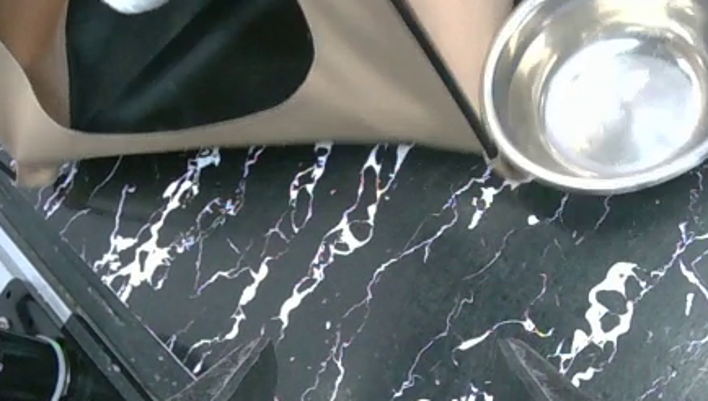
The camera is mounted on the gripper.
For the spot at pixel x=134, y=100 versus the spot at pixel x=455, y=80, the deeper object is the spot at pixel x=134, y=100.
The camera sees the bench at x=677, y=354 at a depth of 32 cm.
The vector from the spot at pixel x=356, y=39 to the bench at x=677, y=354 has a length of 21 cm.
